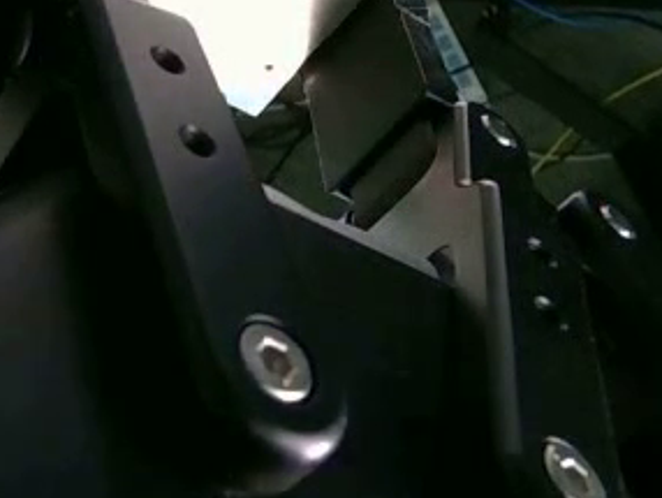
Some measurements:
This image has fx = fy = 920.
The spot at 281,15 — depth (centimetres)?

Roughly 16cm from the viewpoint.

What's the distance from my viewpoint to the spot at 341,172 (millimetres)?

The spot at 341,172 sits about 153mm away.

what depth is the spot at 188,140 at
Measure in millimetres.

Around 85mm.

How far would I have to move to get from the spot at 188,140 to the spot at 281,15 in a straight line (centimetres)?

Around 8cm.

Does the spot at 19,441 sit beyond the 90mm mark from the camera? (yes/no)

No.

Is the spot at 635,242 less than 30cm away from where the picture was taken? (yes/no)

Yes.

